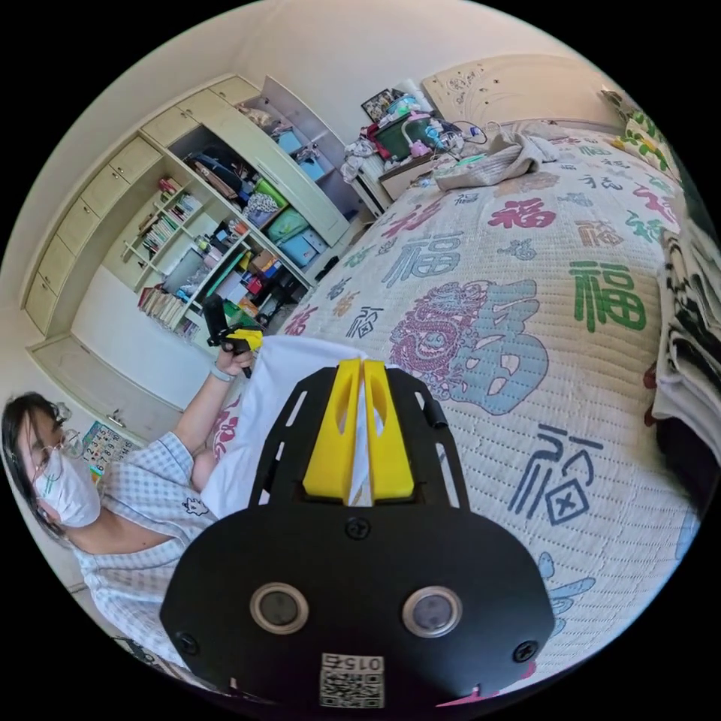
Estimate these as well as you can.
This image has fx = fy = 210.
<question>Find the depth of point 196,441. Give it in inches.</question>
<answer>16.6</answer>
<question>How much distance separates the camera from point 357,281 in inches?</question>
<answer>16.5</answer>
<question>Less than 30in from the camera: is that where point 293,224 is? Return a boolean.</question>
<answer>False</answer>
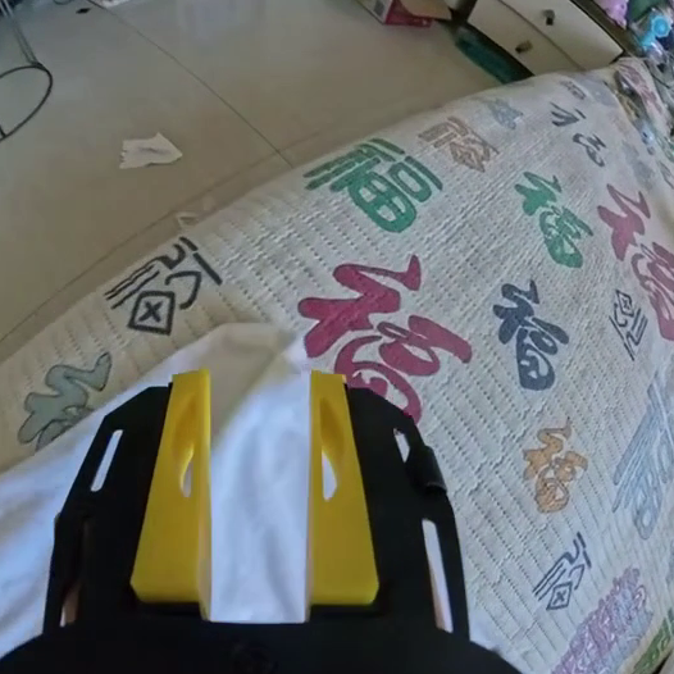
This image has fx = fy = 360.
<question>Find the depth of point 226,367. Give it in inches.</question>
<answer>7.7</answer>
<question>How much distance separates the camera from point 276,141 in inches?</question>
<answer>29.6</answer>
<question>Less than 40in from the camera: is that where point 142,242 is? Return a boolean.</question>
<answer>True</answer>
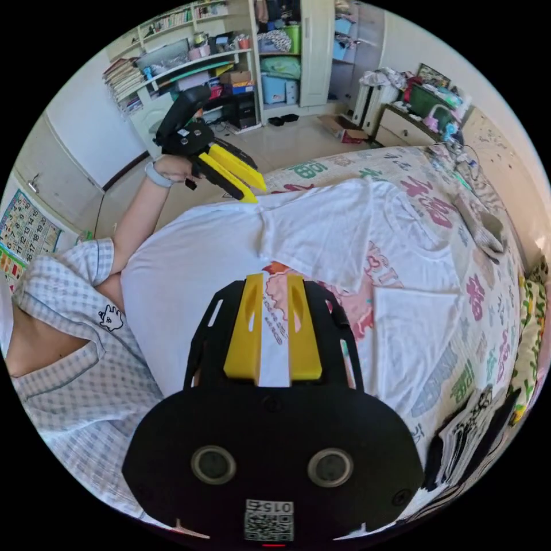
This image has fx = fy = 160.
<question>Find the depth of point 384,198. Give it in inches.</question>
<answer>11.5</answer>
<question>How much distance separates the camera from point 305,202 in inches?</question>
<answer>11.4</answer>
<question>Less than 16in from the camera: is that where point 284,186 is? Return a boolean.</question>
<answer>True</answer>
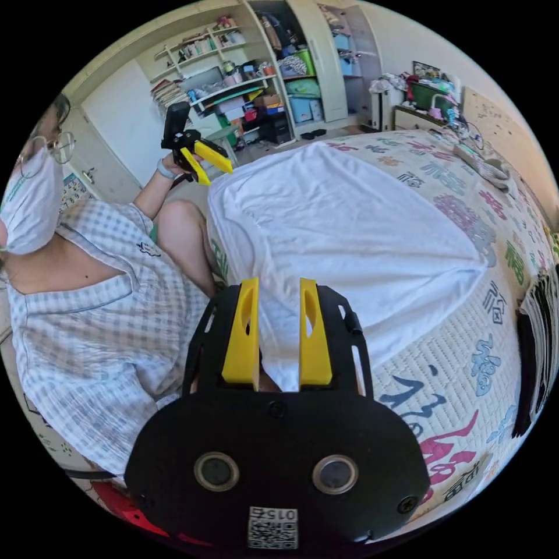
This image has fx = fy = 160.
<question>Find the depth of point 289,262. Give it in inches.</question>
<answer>8.9</answer>
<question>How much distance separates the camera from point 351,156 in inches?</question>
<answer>13.1</answer>
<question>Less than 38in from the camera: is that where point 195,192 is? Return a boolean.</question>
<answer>False</answer>
